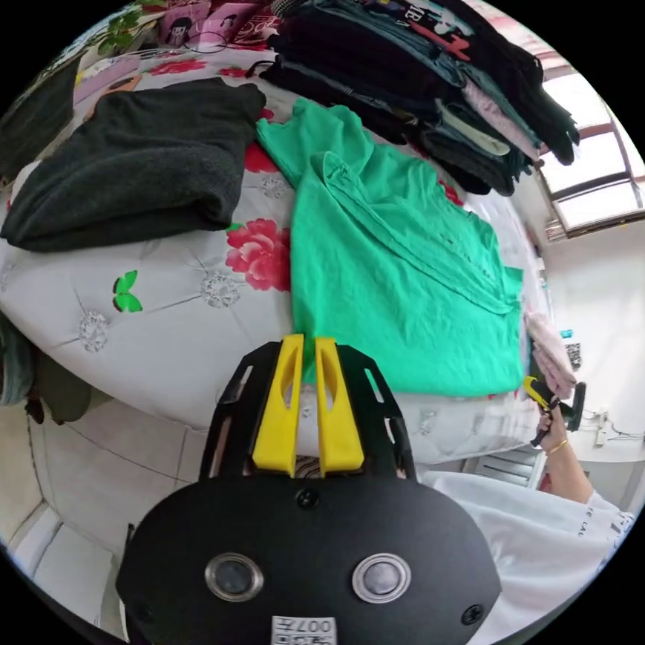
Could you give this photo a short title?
Gripper at a laundry-folding session
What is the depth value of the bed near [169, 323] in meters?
approx. 0.156 meters
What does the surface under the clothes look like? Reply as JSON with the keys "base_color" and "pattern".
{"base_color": "white", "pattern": "red flowers, green butterflies and jewel-like motifs"}
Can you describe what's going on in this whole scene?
A black gripper with yellow fingers reaches toward a green shirt laid out on a flowery cover. A folded dark grey garment lies to the left, and a tall pile of mostly dark clothes sits behind. On the right, someone in white holds another black and yellow device, with a window in the wall beyond.
